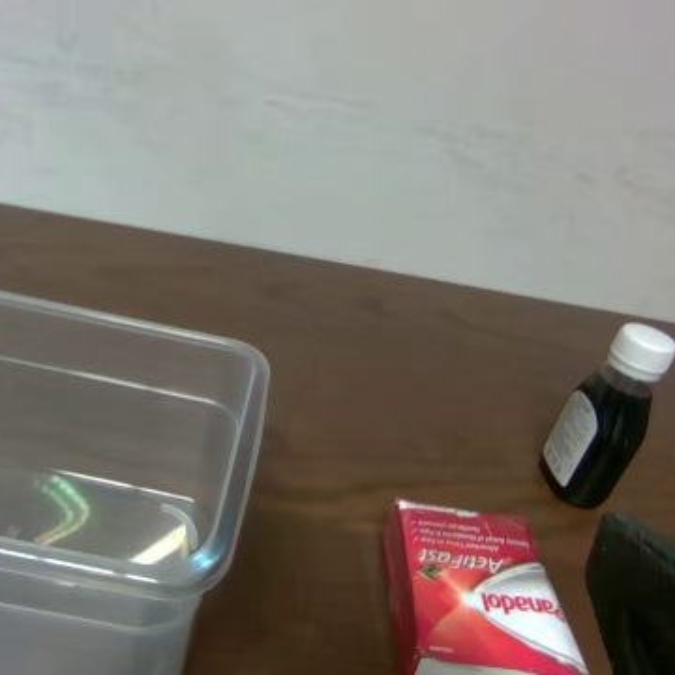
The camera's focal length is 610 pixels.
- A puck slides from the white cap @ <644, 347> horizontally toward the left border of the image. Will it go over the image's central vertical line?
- yes
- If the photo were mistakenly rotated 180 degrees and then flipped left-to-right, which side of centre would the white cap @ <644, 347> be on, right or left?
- right
